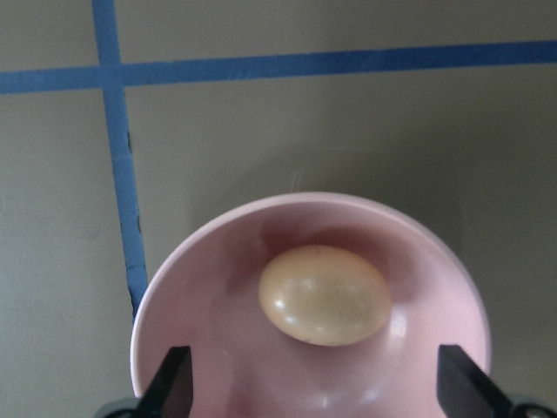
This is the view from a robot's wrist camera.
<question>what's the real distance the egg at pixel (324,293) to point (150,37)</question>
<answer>13.5 centimetres</answer>
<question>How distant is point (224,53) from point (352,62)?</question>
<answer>5.7 centimetres</answer>
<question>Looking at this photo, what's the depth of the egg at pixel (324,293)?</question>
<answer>16.6 centimetres</answer>
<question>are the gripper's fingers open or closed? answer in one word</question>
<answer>open</answer>
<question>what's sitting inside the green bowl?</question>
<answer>the bowl is actually pink, and there's a peach-colored egg-shaped thing in it.</answer>
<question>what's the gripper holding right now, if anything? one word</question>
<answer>nothing</answer>
